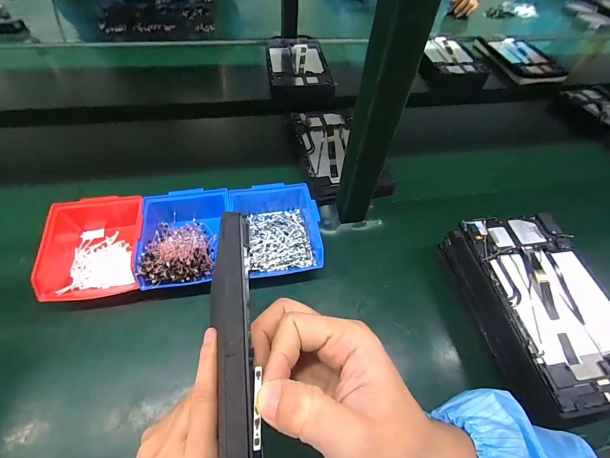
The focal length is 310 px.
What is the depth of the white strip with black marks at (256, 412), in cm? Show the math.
Endpoints: (257, 366), (257, 452)
Physical size ≈ 4.4 cm
Size in the image = 452 - 366 = 86 px
Depth = focal length · physical size / size in the image = 310 · 4.4 / 86 = 15.9 cm
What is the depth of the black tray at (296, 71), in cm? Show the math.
Endpoints: (267, 71), (330, 71)
Physical size ≈ 16.8 cm
Size in the image = 330 - 267 = 63 px
Depth = focal length · physical size / size in the image = 310 · 16.8 / 63 = 82.7 cm
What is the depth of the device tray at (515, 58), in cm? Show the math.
Endpoints: (474, 40), (567, 77)
Physical size ≈ 30.3 cm
Size in the image = √((567 - 474)² + (77 - 40)²) = 100 px
Depth = focal length · physical size / size in the image = 310 · 30.3 / 100 = 93.9 cm
